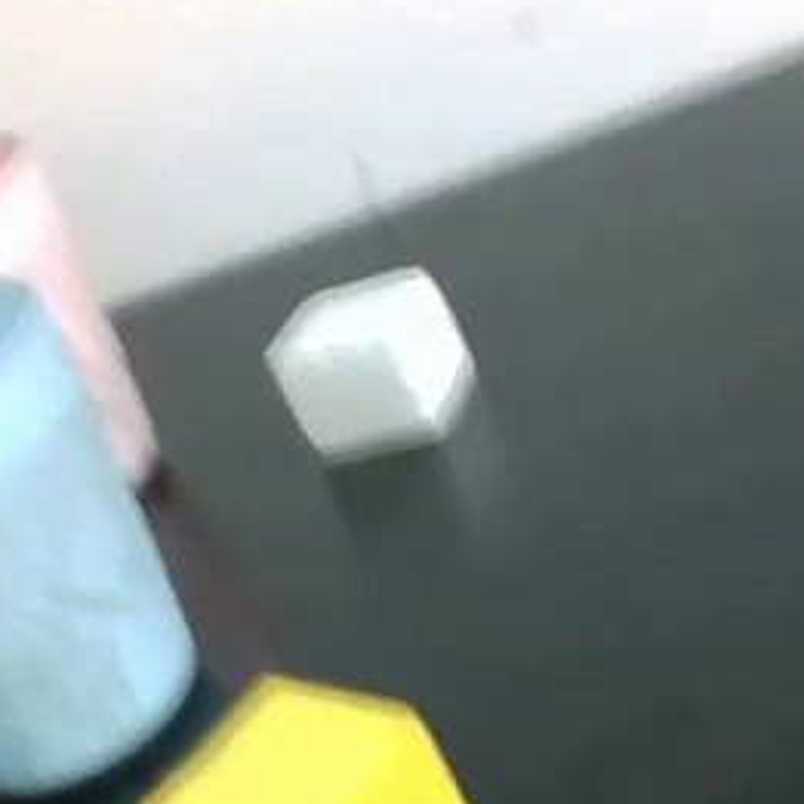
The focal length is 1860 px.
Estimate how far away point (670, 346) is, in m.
0.391
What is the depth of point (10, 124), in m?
0.572
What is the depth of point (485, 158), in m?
0.562
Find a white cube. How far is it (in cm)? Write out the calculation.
Location: (371, 361)
Endpoints: (285, 392), (463, 341)
Span in pixels = sqrt((463 - 285)^2 + (392 - 341)^2) = 185 px
True span ≈ 4.1 cm
Depth = focal length * true span / span in pixels = 1860 * 4.1 / 185 = 41.2 cm
